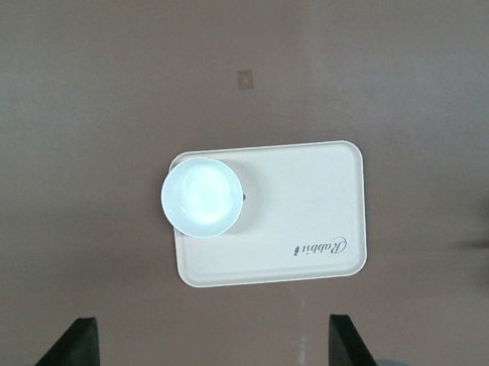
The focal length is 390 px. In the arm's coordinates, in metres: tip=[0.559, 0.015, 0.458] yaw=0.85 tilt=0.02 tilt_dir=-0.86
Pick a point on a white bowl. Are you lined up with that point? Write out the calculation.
White bowl: at (202, 194)
Going straight down, the gripper lands at: (234, 187)
Offset right in the picture ≈ -0.050 m
Offset up in the picture ≈ -0.012 m
Picture right, in the arm's axes = (cos(yaw), sin(yaw)) = (cos(0.85), sin(0.85)) = (0.660, 0.751)
Picture up, in the arm's axes = (-sin(yaw), cos(yaw)) = (-0.751, 0.660)
Move = offset right × picture right + offset up × picture up = -0.050 × (0.660, 0.751) + (-0.012) × (-0.751, 0.660) = (-0.024, -0.045) m
New position = tip + move = (0.559, 0.015) + (-0.024, -0.045) = (0.535, -0.030) m
Distance to move = √((-0.024)² + (-0.045)²) = 0.051 m
Lined up (within 0.02 m)? 0.051 ≥ 0.02, so no
